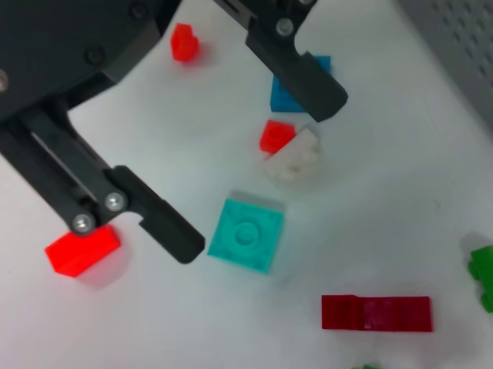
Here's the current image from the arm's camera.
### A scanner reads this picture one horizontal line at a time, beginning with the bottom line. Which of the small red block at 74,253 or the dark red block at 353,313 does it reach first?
the dark red block

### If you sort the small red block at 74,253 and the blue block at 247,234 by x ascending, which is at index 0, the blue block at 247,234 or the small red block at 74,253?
the small red block

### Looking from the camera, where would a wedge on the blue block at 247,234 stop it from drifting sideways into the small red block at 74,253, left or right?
left

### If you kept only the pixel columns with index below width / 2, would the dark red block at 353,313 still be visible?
no

